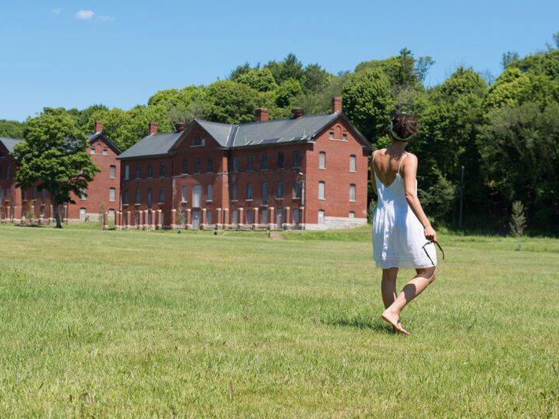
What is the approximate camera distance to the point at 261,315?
9666 millimetres

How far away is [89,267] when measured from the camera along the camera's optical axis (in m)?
17.8

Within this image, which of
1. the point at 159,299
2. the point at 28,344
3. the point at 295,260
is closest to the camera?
the point at 28,344

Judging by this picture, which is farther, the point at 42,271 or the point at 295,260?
the point at 295,260

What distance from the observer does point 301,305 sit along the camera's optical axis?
11.0 m

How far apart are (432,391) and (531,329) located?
13.7 ft

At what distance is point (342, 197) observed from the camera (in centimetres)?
7833

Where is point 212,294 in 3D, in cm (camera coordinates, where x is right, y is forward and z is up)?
(-103, 1216, -131)

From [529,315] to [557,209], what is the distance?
6477cm

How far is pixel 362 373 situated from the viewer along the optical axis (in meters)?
6.15

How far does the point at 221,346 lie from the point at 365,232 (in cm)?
6063

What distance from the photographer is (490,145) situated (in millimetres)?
73907

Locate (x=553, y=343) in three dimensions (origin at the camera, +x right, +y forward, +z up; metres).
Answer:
(2.91, 8.34, -1.42)

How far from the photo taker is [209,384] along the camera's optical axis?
18.3 feet

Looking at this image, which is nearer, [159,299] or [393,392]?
[393,392]

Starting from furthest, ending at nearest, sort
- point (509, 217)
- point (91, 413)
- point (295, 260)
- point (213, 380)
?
point (509, 217) → point (295, 260) → point (213, 380) → point (91, 413)

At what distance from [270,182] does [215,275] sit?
6290 cm

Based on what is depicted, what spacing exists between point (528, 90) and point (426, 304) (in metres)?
66.4

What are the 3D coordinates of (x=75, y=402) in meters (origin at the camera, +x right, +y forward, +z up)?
(-1.31, 5.07, -1.24)

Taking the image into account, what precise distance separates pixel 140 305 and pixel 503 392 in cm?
575

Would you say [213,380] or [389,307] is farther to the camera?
[389,307]

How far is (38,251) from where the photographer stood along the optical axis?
974 inches

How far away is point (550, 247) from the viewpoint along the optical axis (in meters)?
48.0
